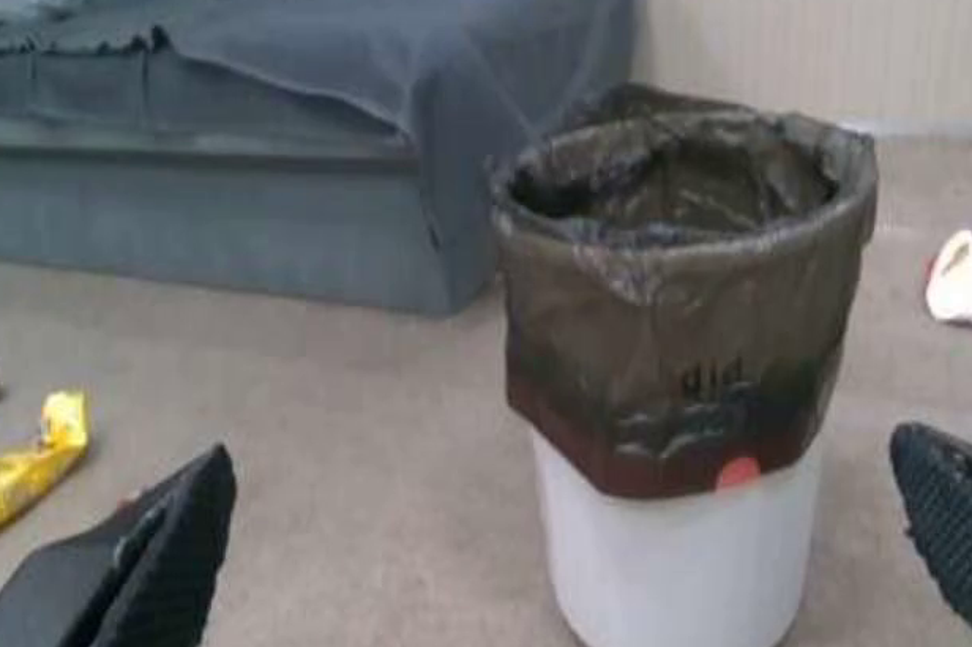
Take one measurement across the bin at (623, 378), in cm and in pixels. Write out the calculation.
Real size ≈ 20.4 cm
Edge pixels: (507, 357), (823, 415)
Size in pixels = √((823 − 507)² + (415 − 357)²) = 321 px
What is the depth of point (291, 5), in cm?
108.9
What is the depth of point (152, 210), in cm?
129.8
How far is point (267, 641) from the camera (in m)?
0.632
